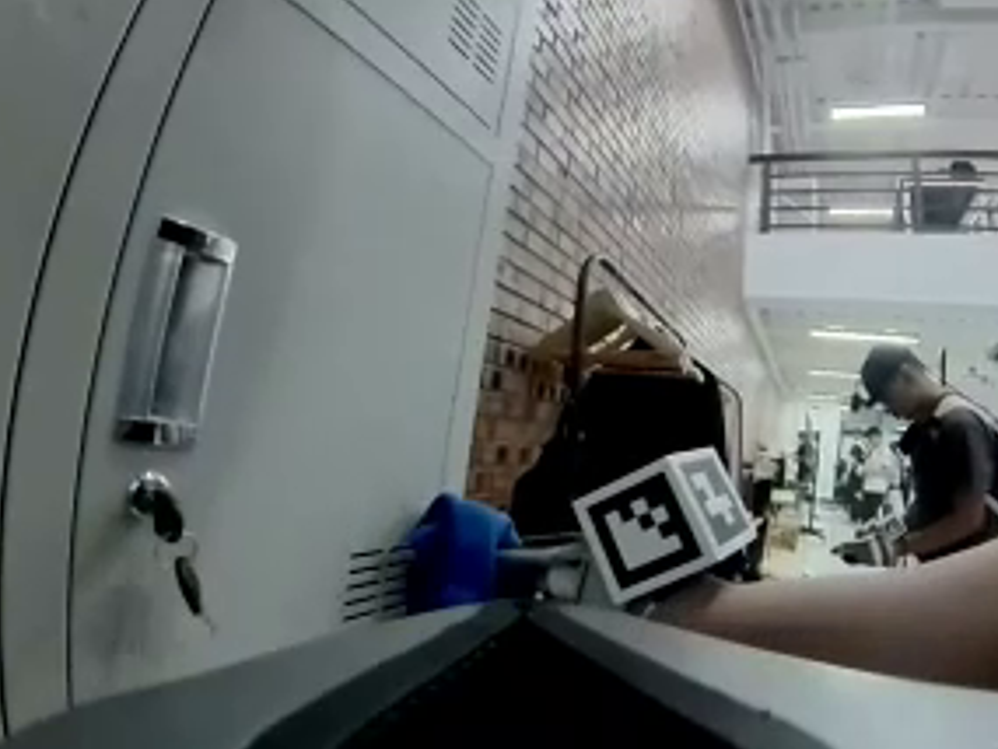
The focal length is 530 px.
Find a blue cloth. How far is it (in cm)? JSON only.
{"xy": [460, 537], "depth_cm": 33.7}
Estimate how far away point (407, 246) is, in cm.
36.0
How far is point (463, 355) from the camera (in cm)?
42.3
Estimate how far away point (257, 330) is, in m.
0.26
